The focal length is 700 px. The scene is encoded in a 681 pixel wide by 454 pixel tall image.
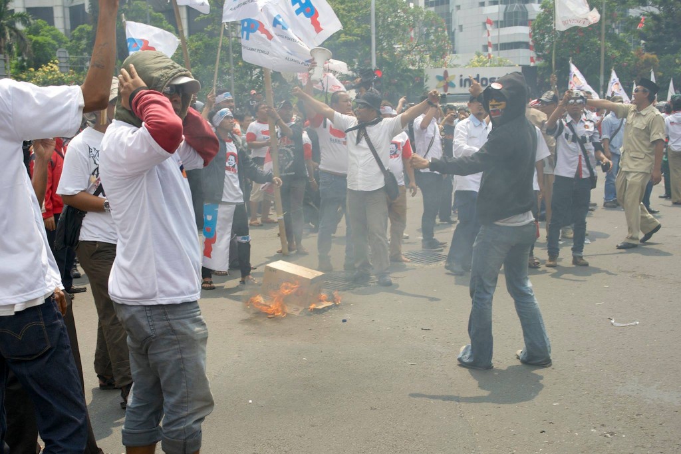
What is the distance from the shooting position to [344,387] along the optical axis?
15.9 ft

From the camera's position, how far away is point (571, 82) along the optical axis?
13.2 meters

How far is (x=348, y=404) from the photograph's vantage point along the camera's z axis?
180 inches

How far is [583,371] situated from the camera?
16.6 feet

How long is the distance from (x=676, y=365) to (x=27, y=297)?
4.44 metres

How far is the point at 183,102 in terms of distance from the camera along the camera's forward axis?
3336 millimetres

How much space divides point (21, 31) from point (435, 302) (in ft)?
157

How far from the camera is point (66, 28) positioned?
243 feet

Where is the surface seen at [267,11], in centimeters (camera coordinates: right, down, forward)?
(-90, -264, 861)

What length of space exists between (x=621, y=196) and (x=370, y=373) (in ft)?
20.9

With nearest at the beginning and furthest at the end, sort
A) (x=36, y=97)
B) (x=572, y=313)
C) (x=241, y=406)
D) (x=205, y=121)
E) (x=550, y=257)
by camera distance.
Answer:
(x=36, y=97), (x=205, y=121), (x=241, y=406), (x=572, y=313), (x=550, y=257)

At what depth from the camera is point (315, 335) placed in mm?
6117

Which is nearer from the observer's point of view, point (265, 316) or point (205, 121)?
point (205, 121)

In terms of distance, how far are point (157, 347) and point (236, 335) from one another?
3.15 m

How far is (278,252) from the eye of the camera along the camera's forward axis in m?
10.1

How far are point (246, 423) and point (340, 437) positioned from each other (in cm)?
63

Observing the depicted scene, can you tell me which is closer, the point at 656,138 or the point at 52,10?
the point at 656,138

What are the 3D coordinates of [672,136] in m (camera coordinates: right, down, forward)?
(6.22, -1.70, 13.15)

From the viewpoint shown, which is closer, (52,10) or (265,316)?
(265,316)

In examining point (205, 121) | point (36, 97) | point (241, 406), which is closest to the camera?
point (36, 97)

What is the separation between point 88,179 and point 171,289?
5.26ft

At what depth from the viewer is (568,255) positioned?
9.36 meters

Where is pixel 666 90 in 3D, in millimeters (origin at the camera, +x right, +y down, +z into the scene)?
(18711, -7817, 40344)
